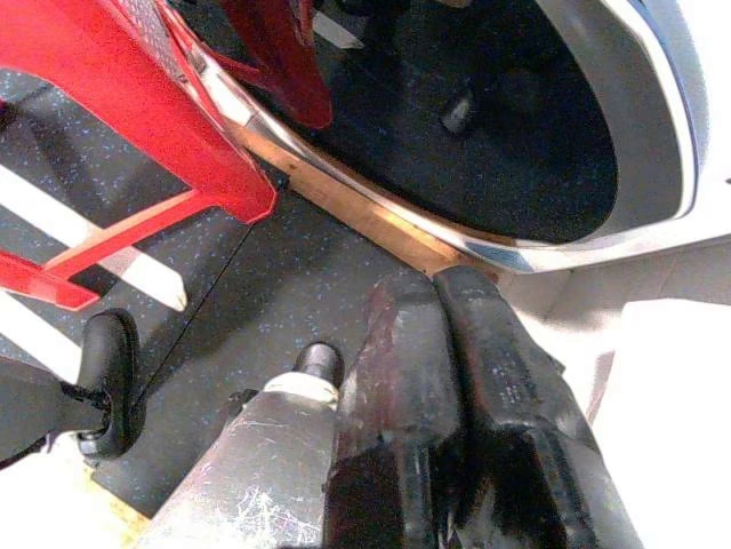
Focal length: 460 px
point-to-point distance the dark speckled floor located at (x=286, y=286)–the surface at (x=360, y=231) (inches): 5.4
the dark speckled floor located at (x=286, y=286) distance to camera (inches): 25.5
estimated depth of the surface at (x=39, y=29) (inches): 10.7
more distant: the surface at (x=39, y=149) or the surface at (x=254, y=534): surface at (x=39, y=149)
